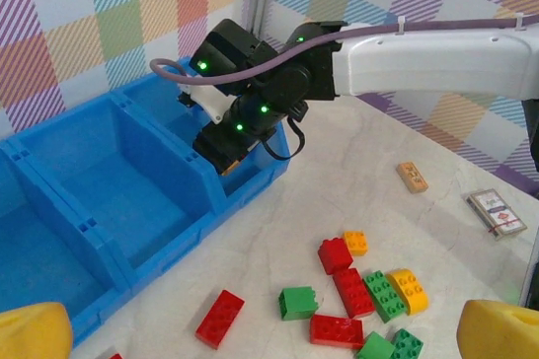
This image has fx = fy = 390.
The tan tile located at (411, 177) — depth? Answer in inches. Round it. 27 inches, roughly.
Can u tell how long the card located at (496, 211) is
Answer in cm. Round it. Roughly 9 centimetres.
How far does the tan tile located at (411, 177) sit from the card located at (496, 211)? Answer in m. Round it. About 0.15 metres apart.
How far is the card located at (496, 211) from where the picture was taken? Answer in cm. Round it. I'd estimate 66 centimetres.
